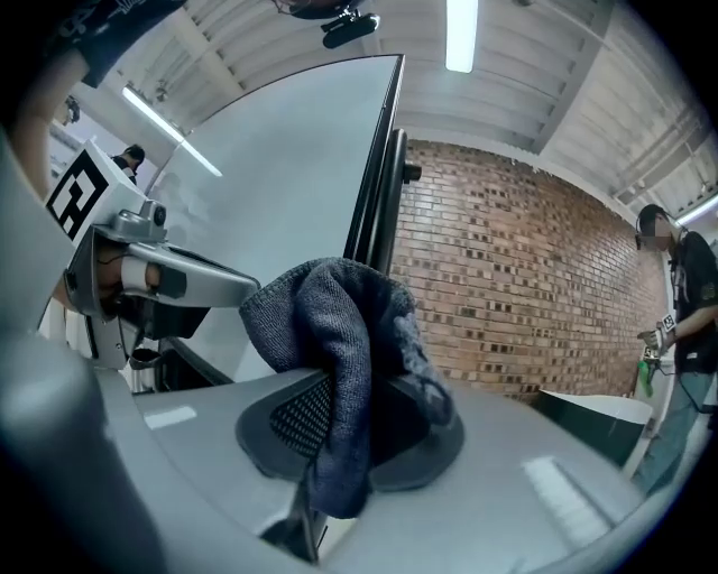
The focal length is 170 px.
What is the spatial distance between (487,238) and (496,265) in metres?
0.174

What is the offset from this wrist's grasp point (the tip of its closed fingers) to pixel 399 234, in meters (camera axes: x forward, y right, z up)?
(0.875, 0.261, 0.339)

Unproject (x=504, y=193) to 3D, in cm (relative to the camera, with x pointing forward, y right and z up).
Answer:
(90.0, 103.7, 63.2)

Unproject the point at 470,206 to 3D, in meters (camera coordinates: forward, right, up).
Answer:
(0.931, 0.730, 0.491)

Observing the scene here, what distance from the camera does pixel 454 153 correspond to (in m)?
1.029

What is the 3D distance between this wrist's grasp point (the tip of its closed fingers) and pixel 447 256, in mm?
975

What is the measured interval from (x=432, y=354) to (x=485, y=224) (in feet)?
2.790

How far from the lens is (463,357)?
782 mm

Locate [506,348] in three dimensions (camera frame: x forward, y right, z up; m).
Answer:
(0.739, 0.832, -0.366)

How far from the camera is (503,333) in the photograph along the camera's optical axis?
760 millimetres

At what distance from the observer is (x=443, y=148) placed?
105.4 centimetres

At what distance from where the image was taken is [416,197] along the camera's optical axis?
3.311 feet

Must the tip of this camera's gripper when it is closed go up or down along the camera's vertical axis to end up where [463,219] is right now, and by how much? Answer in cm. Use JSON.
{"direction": "up", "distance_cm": 44.9}

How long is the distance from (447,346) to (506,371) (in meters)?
0.407

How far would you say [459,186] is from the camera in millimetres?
971

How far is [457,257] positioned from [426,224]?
0.265m

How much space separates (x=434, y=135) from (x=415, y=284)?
4.292ft

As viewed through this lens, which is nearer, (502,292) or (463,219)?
(502,292)

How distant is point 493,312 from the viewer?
2.610ft

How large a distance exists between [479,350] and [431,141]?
154.5 cm

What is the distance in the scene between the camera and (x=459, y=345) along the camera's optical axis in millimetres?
799

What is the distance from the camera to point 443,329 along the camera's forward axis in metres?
0.834

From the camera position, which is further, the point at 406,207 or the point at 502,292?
the point at 406,207
